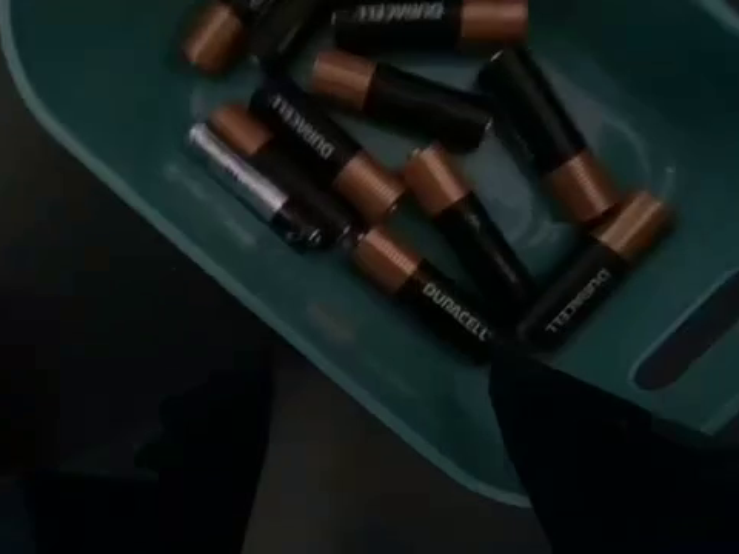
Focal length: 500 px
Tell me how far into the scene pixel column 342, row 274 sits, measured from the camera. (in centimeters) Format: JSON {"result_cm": 13.1}
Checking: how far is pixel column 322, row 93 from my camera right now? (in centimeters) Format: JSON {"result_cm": 12.6}
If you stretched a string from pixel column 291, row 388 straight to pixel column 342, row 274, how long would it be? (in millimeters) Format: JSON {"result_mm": 50}
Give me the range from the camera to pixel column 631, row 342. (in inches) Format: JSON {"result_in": 4.9}
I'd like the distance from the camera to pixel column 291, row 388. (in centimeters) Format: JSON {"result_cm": 16.0}
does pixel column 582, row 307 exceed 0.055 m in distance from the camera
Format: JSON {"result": true}
